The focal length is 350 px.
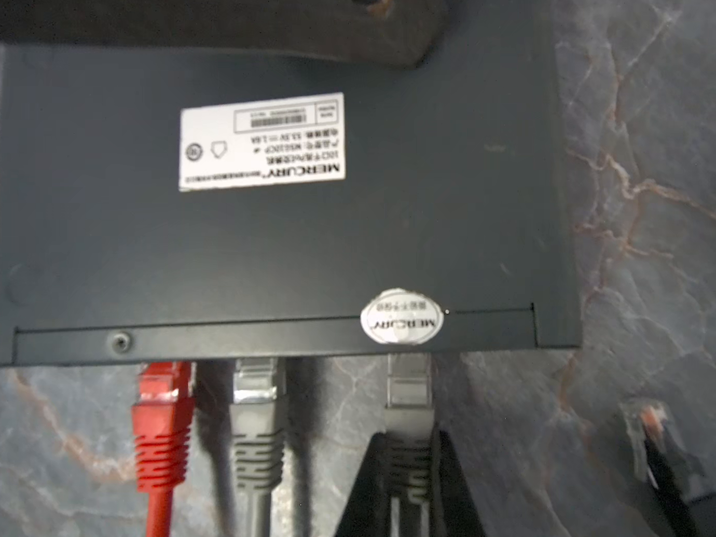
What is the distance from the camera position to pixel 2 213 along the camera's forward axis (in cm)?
11.6

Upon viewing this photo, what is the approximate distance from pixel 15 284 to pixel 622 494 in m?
0.179

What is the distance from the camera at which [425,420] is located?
92 mm

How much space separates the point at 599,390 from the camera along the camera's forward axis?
95 millimetres

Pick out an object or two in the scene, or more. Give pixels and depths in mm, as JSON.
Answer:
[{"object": "grey plug", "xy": [409, 385], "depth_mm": 96}, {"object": "loose black plug", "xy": [658, 439], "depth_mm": 81}, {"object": "red plug", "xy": [161, 401], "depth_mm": 108}, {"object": "black switch", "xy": [280, 212], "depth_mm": 95}]

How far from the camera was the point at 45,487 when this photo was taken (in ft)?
0.443

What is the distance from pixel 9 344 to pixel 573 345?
149mm

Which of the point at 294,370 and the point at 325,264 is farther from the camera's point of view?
the point at 294,370

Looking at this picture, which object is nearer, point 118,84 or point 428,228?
point 428,228

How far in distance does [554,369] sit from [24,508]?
0.178 metres

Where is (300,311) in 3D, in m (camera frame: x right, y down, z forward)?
(-0.014, 0.010, 0.093)

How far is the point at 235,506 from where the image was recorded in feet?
0.389

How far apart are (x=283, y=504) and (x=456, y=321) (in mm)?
79

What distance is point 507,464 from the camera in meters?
0.100

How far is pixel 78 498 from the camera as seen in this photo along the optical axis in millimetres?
132

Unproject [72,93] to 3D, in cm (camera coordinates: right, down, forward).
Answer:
(-8.2, -4.8, 11.3)

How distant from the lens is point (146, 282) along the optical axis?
10.3 cm
